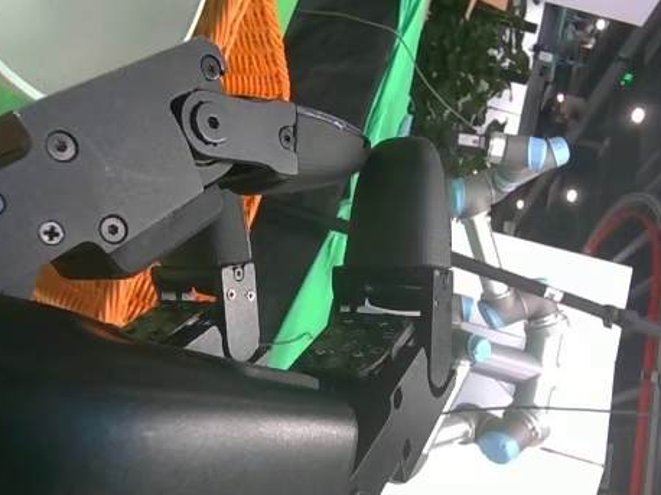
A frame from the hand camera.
farther from lens, the surface at (589, 354) or the surface at (329, 196) - The surface at (589, 354).
sensor-to-surface at (567, 296) distance - 3.0 ft.
camera range to the surface at (461, 185) - 5.2 ft.
the surface at (104, 55) observed depth - 0.9 ft.
farther from lens, the surface at (628, 110) or the surface at (459, 416) - The surface at (628, 110).
